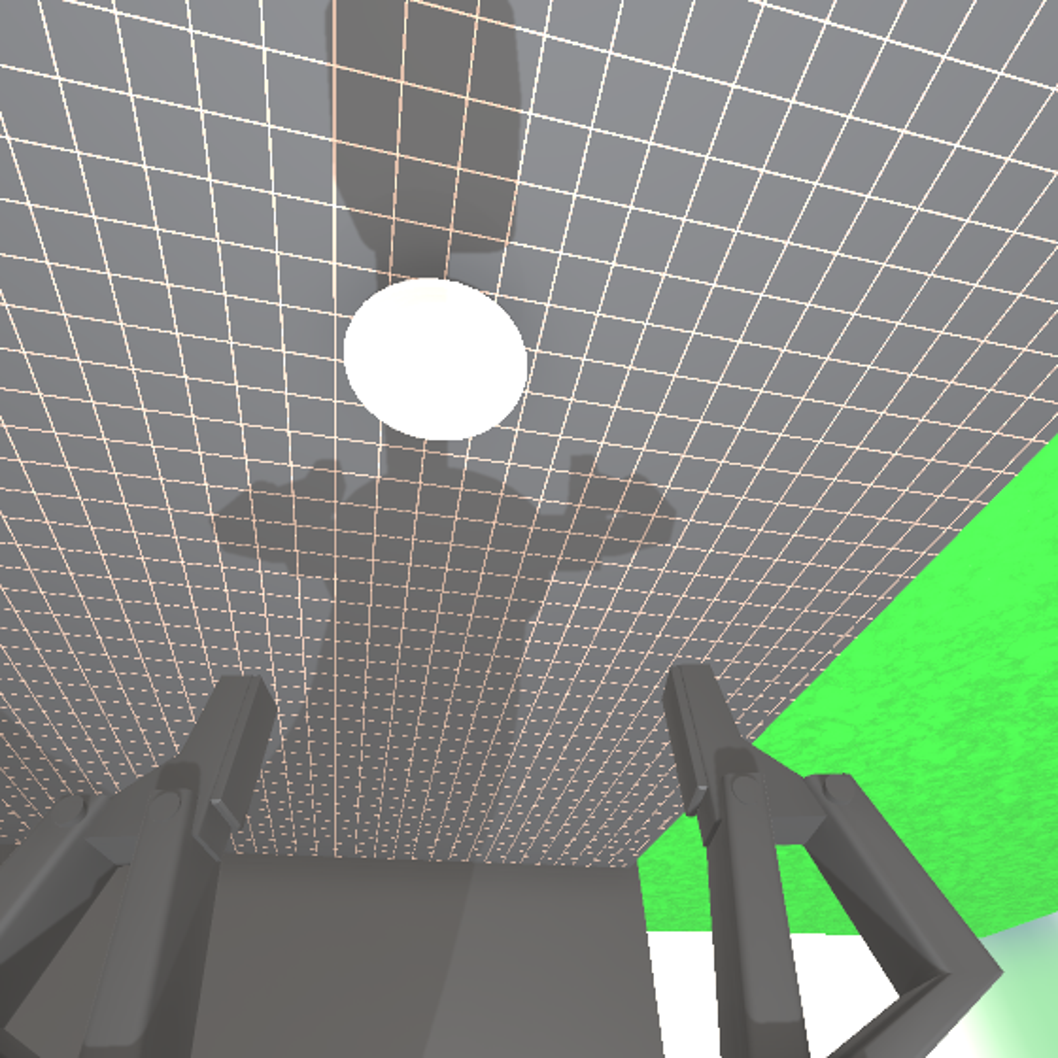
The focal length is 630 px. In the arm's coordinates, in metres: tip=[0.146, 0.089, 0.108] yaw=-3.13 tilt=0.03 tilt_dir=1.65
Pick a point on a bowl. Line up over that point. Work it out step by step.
Bowl: pixel (435, 359)
Spot straight below the gripper: (485, 298)
Error right in the image ≈ -0.023 m
Error up in the image ≈ -0.034 m
Image right, in the arm's axes = (cos(yaw), sin(yaw)) = (cos(-3.13), sin(-3.13)) = (-1.000, -0.012)
Image up, in the arm's axes = (-sin(yaw), cos(yaw)) = (0.012, -1.000)
Move = error right × image right + error up × image up = -0.023 × (-1.000, -0.012) + (-0.034) × (0.012, -1.000) = (0.023, 0.034) m
Target = tip + move = (0.146, 0.089) + (0.023, 0.034) = (0.169, 0.123) m
Distance to move = √(0.023² + 0.034²) = 0.041 m
Lined up before moving (within 0.02 m)? 0.041 ≥ 0.02, so no
